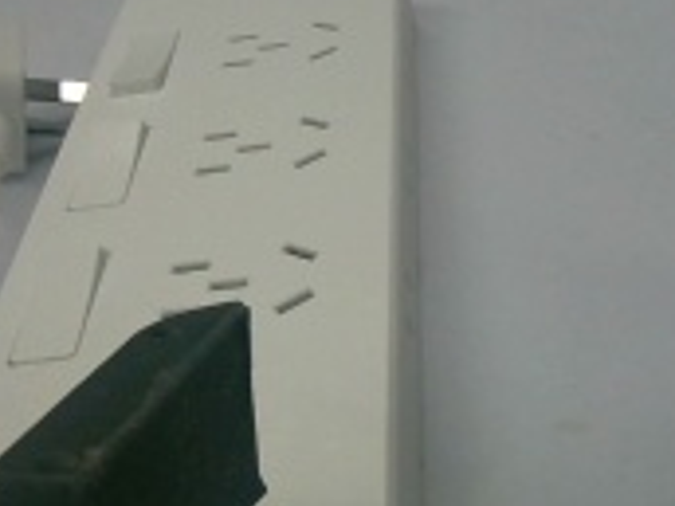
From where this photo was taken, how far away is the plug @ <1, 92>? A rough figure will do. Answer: 25 centimeters
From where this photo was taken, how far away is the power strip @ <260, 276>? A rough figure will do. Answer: 18 centimeters
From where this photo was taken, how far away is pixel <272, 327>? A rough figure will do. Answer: 17 centimeters
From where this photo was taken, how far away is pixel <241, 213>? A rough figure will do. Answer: 20 centimeters
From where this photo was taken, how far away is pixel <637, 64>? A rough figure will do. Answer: 25 centimeters
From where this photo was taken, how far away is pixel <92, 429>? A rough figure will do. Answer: 7 centimeters
